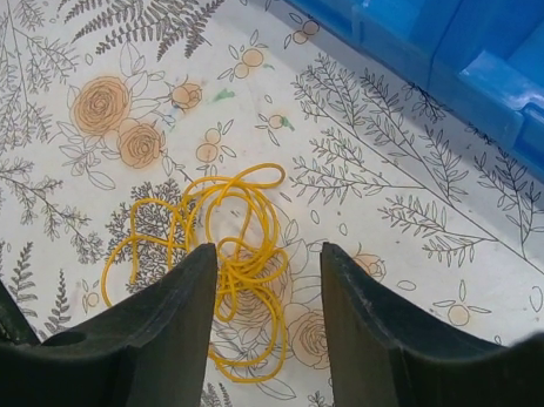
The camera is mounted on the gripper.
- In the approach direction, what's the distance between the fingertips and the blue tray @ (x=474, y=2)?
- 7.0cm or so.
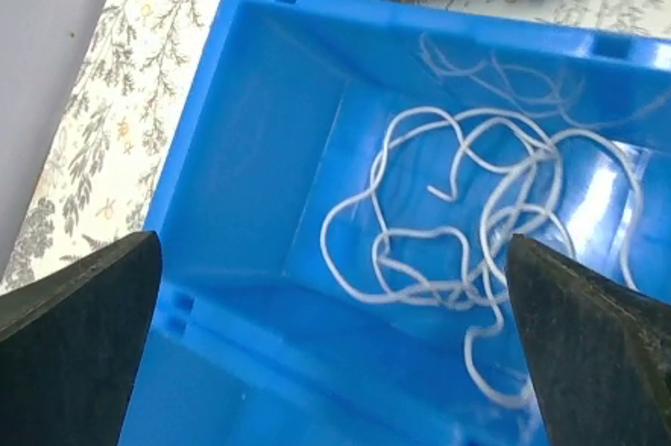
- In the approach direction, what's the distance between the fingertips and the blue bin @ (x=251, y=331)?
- 2.3cm or so.
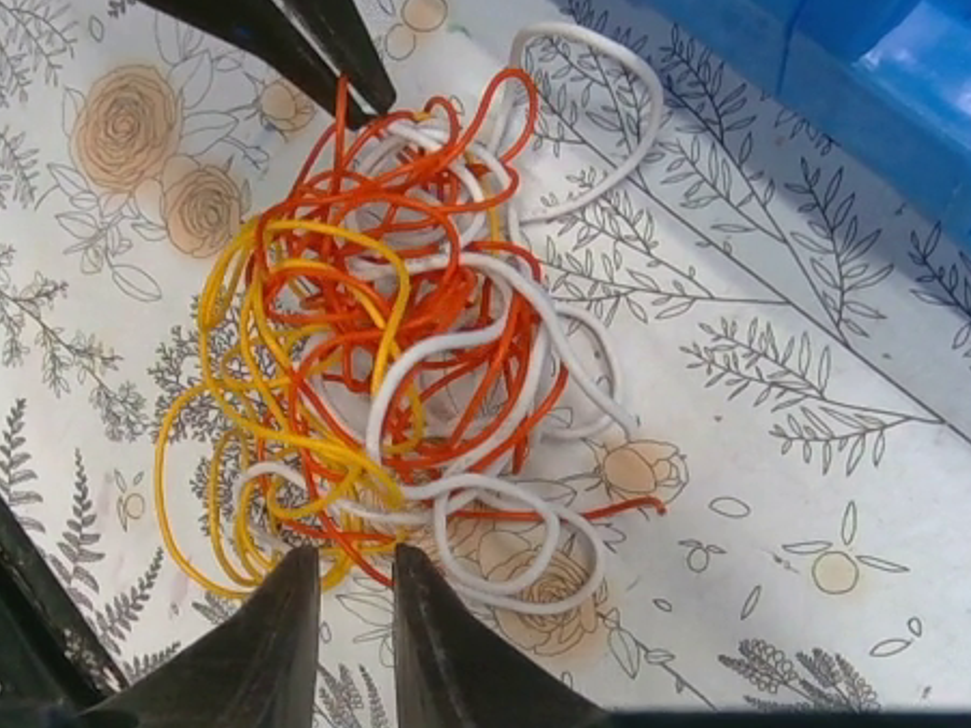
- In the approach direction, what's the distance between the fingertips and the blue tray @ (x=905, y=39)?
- 5.5cm or so.
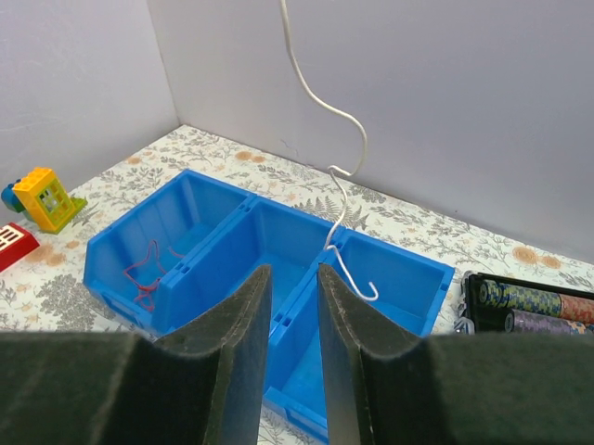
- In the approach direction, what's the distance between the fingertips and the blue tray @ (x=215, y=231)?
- 24.5cm or so.
